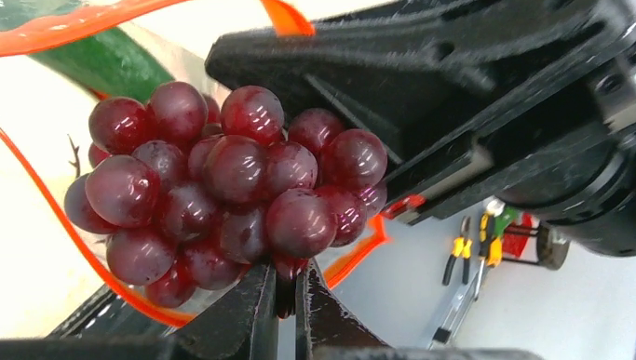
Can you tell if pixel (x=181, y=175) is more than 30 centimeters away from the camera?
Nope
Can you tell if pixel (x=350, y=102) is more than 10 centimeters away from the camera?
Yep
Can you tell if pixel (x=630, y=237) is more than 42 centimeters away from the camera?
Nope
